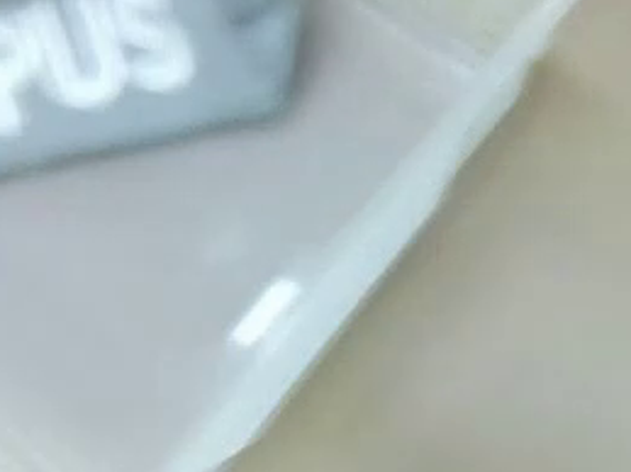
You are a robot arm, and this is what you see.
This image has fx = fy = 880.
- In this picture, how far from the camera is pixel (459, 198)?
A: 718 mm B: 269 mm C: 440 mm D: 165 mm
- B: 269 mm
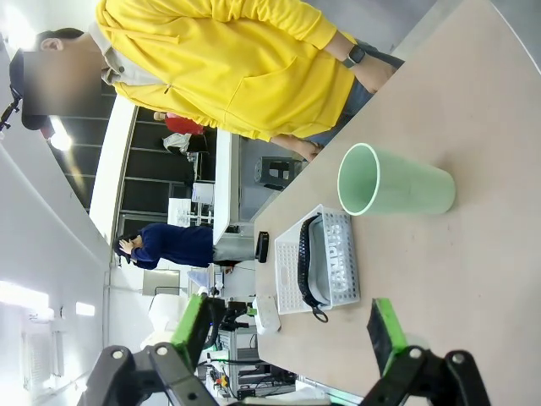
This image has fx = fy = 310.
- In this picture, how far from the camera is pixel (223, 187)?
A: 2201 mm B: 4777 mm C: 7038 mm D: 3242 mm
- A: 2201 mm
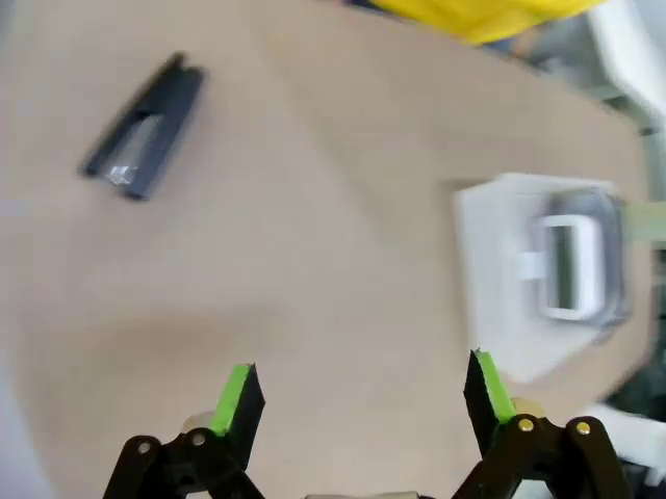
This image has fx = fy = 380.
- In this picture, how far from the camera is pixel (452, 24)?
A: 448 mm B: 218 mm
- A: 448 mm
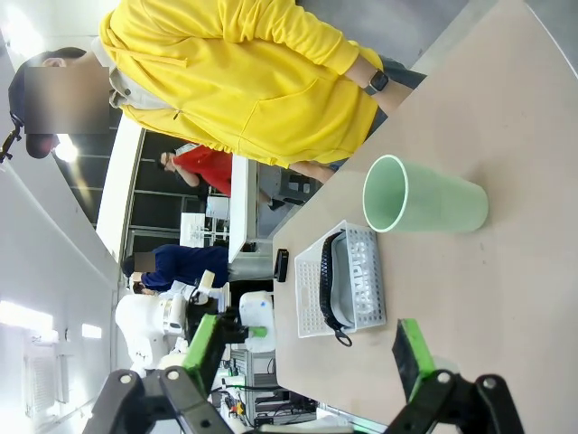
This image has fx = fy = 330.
- In this picture, how far from the camera is pixel (237, 413)?
A: 8352 mm B: 2190 mm C: 4277 mm D: 1121 mm
- B: 2190 mm
